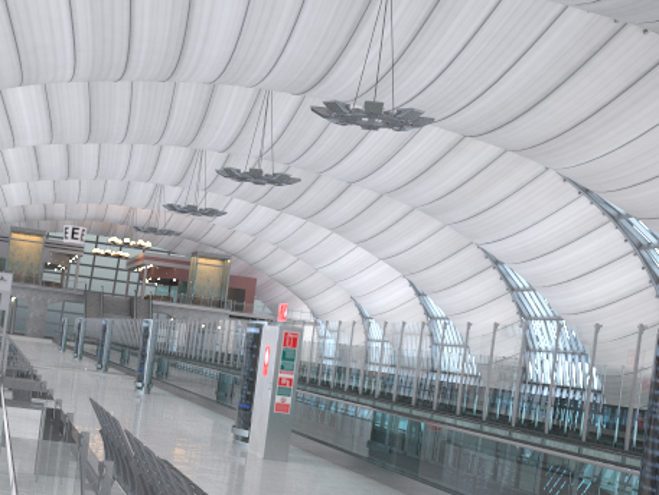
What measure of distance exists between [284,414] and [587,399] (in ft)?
14.6

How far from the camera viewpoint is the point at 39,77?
158 feet

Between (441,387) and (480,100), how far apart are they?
31.9 meters

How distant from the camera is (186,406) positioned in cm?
2840

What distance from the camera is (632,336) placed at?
13.8 metres

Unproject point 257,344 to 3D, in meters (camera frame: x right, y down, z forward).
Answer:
(-1.07, 1.43, 18.93)

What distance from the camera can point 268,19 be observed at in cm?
4523

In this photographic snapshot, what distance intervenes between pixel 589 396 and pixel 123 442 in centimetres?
755

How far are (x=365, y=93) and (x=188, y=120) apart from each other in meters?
16.1

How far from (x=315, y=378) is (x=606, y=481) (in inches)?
618

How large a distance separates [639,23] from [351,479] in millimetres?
25335

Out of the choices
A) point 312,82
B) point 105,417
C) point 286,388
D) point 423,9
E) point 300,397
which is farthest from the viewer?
point 312,82

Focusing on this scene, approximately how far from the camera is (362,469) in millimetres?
16744

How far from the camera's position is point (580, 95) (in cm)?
4849

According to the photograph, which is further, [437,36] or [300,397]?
[437,36]

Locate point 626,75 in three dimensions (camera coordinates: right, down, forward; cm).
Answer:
(1039, -601, 4725)

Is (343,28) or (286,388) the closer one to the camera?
(286,388)

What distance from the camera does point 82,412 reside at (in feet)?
71.9

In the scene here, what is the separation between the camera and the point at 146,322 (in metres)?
32.3

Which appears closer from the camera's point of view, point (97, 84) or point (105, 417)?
point (105, 417)

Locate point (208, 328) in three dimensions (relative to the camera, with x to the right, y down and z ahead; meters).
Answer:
(-3.76, 2.51, 39.52)

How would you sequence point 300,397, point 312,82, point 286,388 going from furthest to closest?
point 312,82, point 300,397, point 286,388

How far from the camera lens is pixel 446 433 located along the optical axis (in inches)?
564
